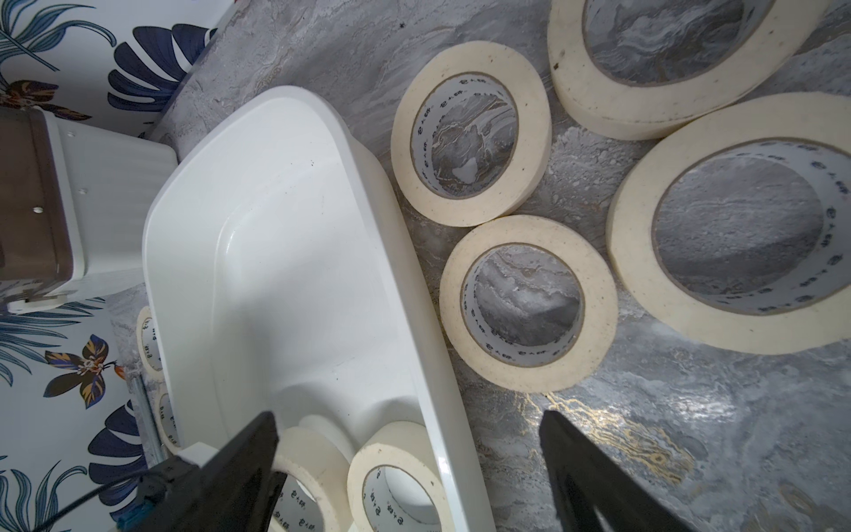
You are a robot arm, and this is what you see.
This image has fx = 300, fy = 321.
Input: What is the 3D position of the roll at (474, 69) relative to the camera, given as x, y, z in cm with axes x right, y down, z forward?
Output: (4.3, -12.2, 20.4)
